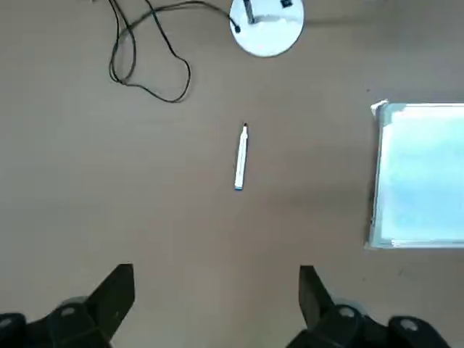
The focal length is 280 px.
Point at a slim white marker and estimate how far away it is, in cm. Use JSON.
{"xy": [243, 137], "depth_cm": 57.1}
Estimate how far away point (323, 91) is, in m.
0.551
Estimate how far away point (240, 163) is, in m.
0.580
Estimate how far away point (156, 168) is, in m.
0.589
